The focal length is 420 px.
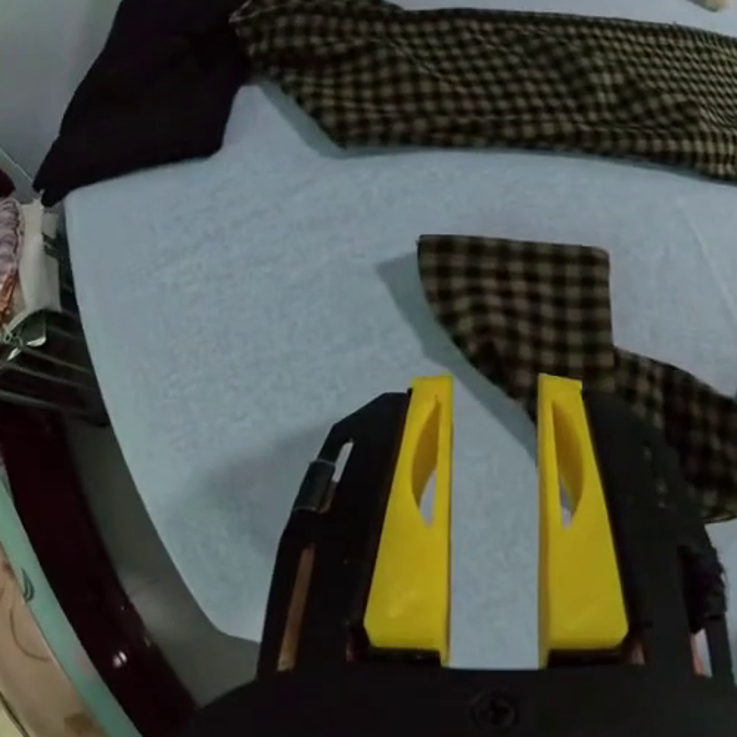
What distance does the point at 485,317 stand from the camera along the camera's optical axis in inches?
9.48

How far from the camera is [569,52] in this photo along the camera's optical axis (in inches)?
11.49

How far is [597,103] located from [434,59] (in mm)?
148

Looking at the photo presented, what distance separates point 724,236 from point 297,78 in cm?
39.0

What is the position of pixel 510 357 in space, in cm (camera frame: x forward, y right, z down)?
(23.3, 8.2, -0.7)

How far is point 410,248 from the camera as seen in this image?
271mm

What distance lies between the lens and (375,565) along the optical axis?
7.3 cm

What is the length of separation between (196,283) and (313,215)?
92 mm

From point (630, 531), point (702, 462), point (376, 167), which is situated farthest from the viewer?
point (376, 167)

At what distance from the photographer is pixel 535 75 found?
0.294 meters

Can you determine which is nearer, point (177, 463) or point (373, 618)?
point (373, 618)

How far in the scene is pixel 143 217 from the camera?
300 millimetres

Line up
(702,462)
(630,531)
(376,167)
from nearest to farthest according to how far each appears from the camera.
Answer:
1. (630,531)
2. (702,462)
3. (376,167)

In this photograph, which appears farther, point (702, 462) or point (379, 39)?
point (379, 39)

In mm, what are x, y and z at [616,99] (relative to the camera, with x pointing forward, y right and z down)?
(280, 202, -248)

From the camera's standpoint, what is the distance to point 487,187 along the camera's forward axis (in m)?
0.277

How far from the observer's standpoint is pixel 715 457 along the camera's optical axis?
202mm

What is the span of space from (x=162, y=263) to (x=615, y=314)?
0.324 m

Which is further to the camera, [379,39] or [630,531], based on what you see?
[379,39]

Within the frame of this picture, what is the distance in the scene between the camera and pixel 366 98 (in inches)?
11.72

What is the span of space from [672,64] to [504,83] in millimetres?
225

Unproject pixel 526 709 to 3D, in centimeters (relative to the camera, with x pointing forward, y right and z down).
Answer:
(4.1, 1.8, 4.5)

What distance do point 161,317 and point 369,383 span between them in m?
0.155
